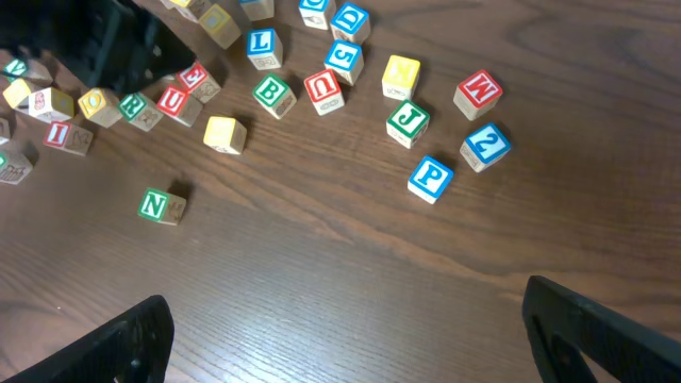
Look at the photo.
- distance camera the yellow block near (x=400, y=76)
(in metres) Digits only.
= 0.333
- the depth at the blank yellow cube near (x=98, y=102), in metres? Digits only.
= 0.390
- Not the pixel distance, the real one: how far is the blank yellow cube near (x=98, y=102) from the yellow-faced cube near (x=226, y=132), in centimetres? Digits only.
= 16.8
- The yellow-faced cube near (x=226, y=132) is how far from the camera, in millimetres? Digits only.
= 353
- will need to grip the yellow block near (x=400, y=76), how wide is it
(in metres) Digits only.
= 0.031
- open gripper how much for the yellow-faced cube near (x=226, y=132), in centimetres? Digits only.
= 3.9
